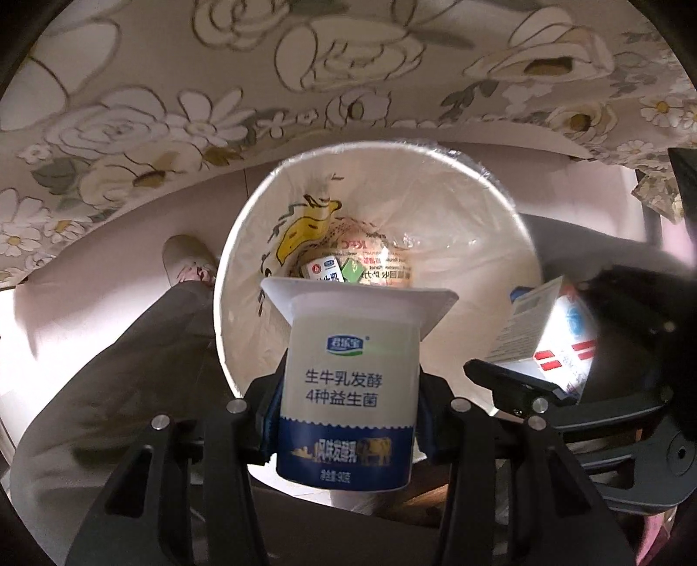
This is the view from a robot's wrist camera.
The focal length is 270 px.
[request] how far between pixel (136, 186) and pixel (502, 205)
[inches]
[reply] roughly 10.1in
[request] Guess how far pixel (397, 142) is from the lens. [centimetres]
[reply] roughly 14.9cm
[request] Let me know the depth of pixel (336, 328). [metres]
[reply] roughly 0.076m
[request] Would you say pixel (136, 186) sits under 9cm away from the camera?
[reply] no
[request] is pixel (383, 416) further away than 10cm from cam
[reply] no
